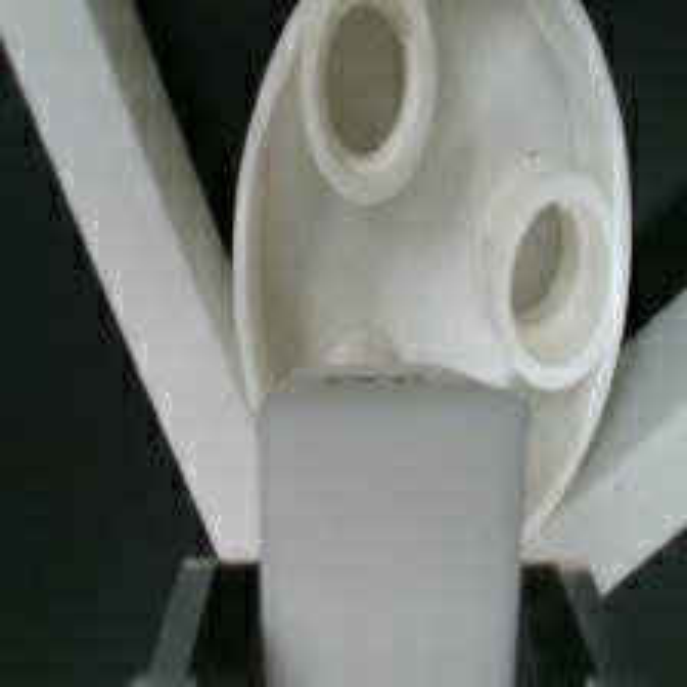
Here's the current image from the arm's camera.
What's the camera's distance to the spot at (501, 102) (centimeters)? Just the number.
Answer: 13.8
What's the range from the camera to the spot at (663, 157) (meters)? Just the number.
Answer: 0.148
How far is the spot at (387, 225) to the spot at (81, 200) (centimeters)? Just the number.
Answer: 8.1
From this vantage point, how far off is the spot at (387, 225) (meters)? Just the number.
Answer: 0.143
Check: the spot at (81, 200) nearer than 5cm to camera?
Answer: no
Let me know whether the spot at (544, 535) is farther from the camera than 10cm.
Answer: yes
